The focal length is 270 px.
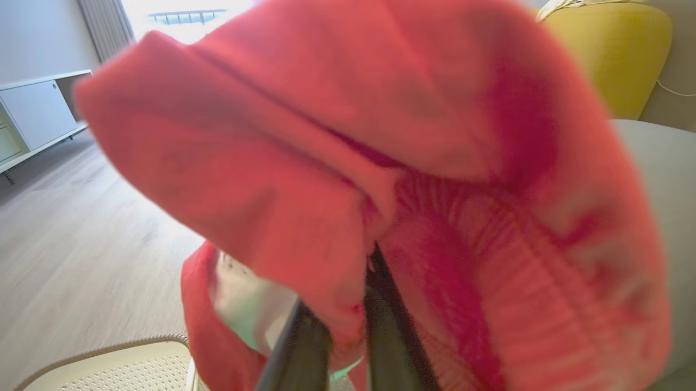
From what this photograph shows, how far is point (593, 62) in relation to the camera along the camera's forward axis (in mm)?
765

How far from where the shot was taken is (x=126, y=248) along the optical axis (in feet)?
2.889

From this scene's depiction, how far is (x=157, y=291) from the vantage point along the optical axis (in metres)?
0.717

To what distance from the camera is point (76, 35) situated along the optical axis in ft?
7.803

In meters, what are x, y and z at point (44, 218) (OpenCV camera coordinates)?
(-1.289, 0.097, 1.086)

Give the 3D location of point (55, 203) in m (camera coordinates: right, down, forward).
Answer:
(-1.352, 0.037, 1.186)

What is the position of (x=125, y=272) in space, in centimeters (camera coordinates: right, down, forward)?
(-66.5, 23.3, 78.7)

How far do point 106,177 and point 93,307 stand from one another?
39.85 inches

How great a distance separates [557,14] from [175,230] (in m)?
1.496

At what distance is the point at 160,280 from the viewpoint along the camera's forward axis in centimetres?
75.4

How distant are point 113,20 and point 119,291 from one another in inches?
125.91

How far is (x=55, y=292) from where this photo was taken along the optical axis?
72.8cm

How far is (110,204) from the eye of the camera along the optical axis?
45.10 inches

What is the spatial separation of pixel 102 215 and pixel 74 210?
180 mm

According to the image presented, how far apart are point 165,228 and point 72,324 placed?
0.387 meters

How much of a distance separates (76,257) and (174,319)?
536 mm

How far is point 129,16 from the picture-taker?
8.710 feet

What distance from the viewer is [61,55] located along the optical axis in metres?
2.170
